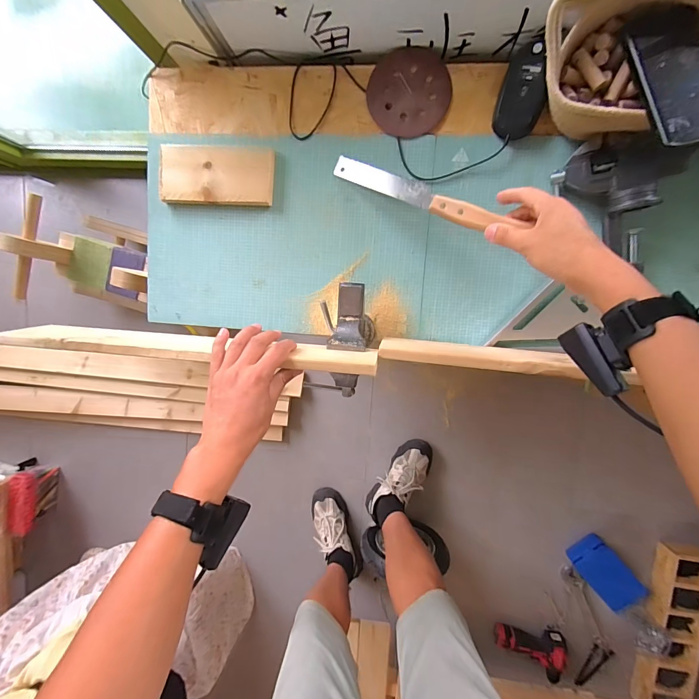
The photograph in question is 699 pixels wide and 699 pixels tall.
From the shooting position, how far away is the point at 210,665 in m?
1.034

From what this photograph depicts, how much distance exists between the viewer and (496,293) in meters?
0.533

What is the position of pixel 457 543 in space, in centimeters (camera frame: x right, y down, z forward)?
(33.5, 60.2, 111.5)

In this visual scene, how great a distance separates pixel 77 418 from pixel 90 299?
42.5cm

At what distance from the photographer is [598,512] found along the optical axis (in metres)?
1.066

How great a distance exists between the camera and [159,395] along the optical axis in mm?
1175

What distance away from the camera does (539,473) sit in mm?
1088

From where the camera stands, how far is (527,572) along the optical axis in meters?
1.118

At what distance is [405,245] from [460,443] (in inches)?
29.39

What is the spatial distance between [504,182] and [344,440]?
0.866 meters

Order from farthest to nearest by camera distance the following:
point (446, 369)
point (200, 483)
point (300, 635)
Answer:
point (446, 369)
point (300, 635)
point (200, 483)

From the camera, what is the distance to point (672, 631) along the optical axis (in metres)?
1.007

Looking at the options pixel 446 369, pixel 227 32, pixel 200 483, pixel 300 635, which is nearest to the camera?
pixel 200 483

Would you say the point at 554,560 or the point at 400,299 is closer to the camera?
the point at 400,299

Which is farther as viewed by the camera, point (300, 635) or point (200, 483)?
point (300, 635)

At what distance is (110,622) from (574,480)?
1174 mm

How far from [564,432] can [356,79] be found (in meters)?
1.023

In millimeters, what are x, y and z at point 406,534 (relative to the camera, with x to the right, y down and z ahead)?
(135, 442, 862)

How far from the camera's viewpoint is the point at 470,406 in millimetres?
1065

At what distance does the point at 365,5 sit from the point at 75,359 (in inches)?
50.45

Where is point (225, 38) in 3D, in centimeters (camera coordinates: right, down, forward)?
(-17.7, -44.4, 51.4)

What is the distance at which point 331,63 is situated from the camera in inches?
21.20

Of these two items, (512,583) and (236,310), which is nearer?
(236,310)
